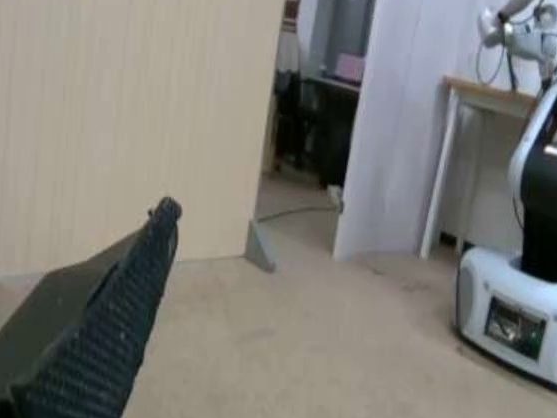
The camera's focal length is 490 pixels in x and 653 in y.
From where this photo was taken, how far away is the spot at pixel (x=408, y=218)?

226.4 centimetres

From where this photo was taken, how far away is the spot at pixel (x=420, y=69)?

211.2 centimetres

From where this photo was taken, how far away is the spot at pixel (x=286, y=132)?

423.8 centimetres

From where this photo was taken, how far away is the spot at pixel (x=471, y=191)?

256.2 centimetres

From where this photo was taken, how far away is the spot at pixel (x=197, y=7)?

139.9 centimetres

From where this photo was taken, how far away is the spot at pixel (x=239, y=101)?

155.2 centimetres

